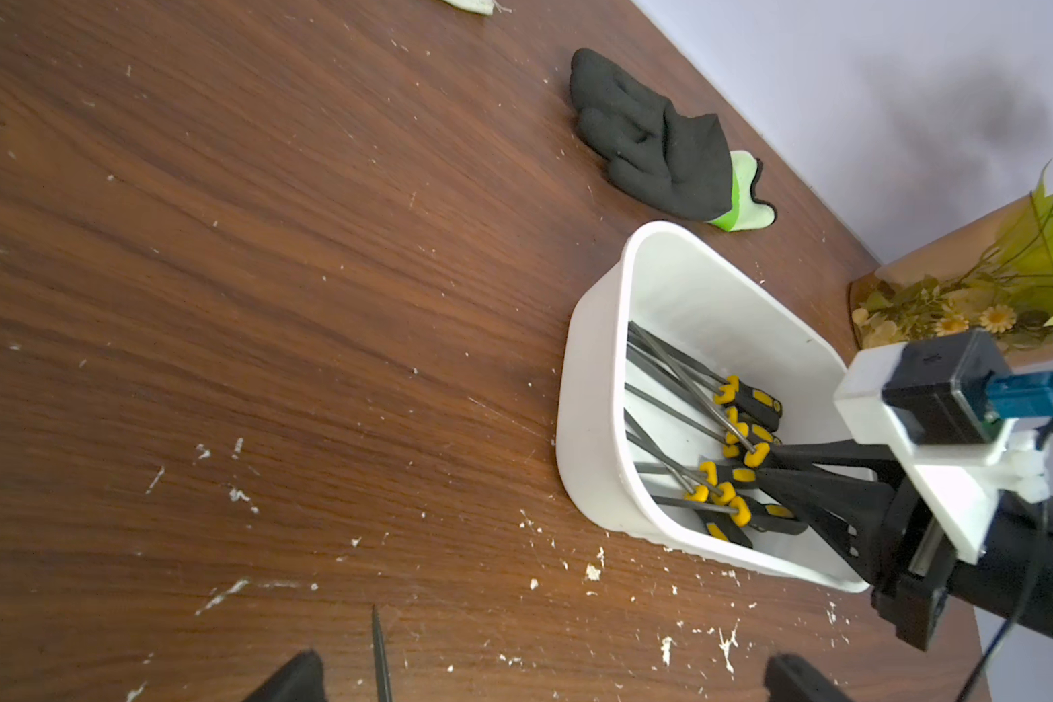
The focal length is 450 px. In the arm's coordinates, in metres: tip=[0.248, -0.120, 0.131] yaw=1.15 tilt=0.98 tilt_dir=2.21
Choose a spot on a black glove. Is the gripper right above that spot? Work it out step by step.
Black glove: at (666, 154)
Going straight down, the gripper lands at: (373, 622)
Error right in the picture ~ 0.188 m
Error up in the picture ~ 0.315 m
Picture right, in the arm's axes = (cos(yaw), sin(yaw)) = (cos(1.15), sin(1.15)) = (0.408, 0.913)
Picture up, in the arm's axes = (-sin(yaw), cos(yaw)) = (-0.913, 0.408)
Move = error right * picture right + error up * picture up = 0.188 * (0.408, 0.913) + 0.315 * (-0.913, 0.408) = (-0.211, 0.300) m
Target = tip + move = (0.248, -0.120) + (-0.211, 0.300) = (0.037, 0.180) m
Length of the move = sqrt((-0.211)**2 + 0.300**2) = 0.367 m
Lined up (within 0.02 m)? 0.367 >= 0.02, so no
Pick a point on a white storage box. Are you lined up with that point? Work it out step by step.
White storage box: at (670, 286)
Going straight down, the gripper lands at: (373, 622)
Error right in the picture ~ 0.152 m
Error up in the picture ~ 0.177 m
Picture right, in the arm's axes = (cos(yaw), sin(yaw)) = (cos(1.15), sin(1.15)) = (0.408, 0.913)
Picture up, in the arm's axes = (-sin(yaw), cos(yaw)) = (-0.913, 0.408)
Move = error right * picture right + error up * picture up = 0.152 * (0.408, 0.913) + 0.177 * (-0.913, 0.408) = (-0.100, 0.211) m
Target = tip + move = (0.248, -0.120) + (-0.100, 0.211) = (0.148, 0.091) m
Length of the move = sqrt((-0.100)**2 + 0.211**2) = 0.233 m
Lined up (within 0.02 m)? 0.233 >= 0.02, so no
